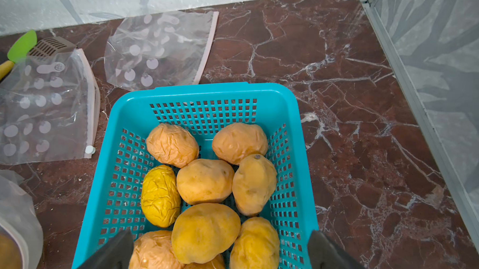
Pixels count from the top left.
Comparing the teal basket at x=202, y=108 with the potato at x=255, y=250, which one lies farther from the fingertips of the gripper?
The teal basket
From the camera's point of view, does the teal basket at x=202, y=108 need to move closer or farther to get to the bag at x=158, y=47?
Farther
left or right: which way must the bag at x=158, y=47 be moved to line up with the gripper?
Right
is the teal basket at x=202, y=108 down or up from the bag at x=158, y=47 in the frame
Down
